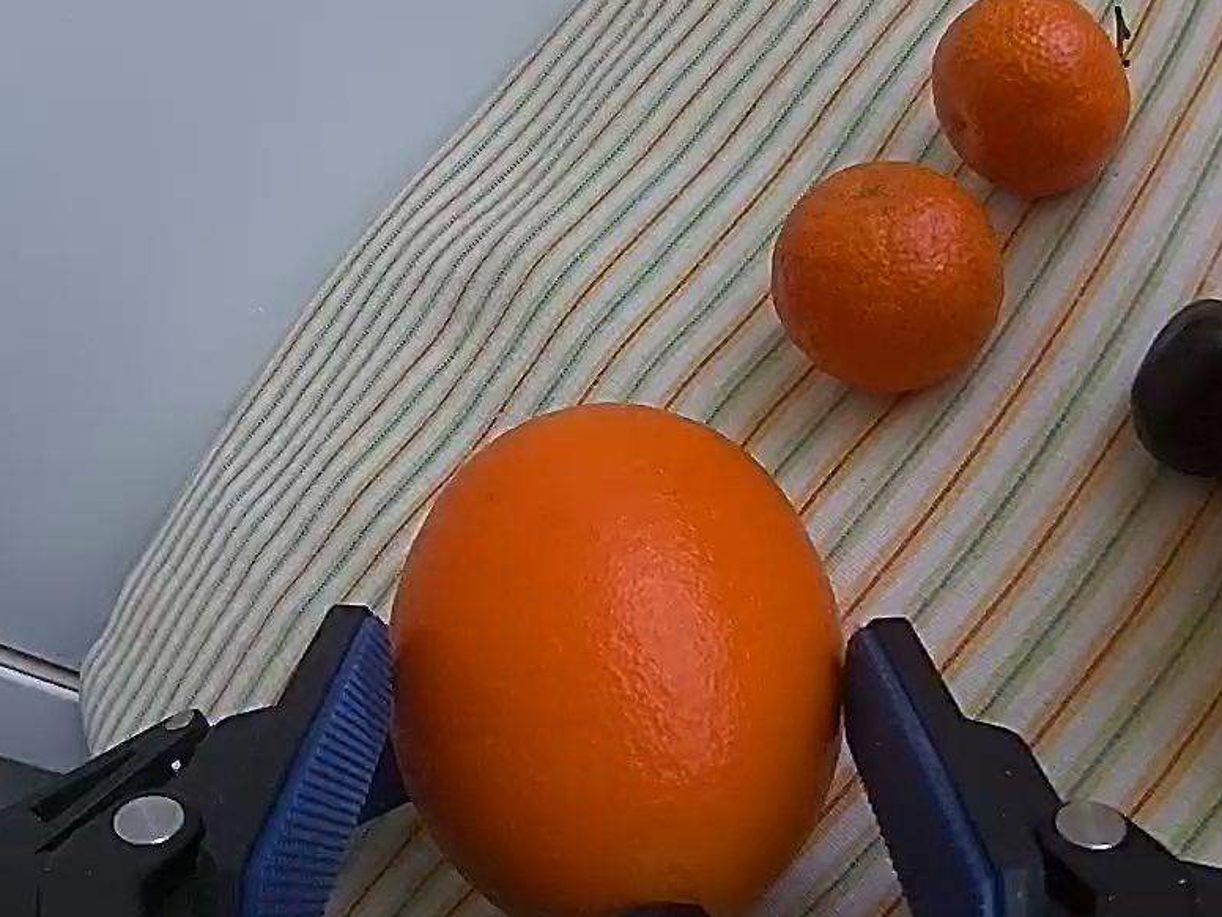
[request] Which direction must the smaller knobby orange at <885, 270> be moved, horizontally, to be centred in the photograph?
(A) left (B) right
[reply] A
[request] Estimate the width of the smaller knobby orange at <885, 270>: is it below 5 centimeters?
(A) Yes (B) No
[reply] A
